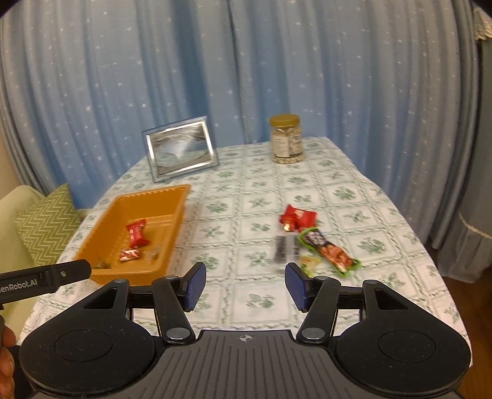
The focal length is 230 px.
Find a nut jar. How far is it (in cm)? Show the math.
Position in the image: (286, 141)
Endpoints: (270, 140), (301, 137)
Apparent span = √((301 - 270)² + (140 - 137)²) = 31 px
Physical span ≈ 9.2 cm
Depth = focal length × physical span / apparent span = 230 × 9.2 / 31 = 68.3 cm
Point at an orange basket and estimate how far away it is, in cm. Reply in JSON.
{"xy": [163, 205], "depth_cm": 52.6}
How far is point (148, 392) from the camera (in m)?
0.034
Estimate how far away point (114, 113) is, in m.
0.840
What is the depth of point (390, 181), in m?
0.943
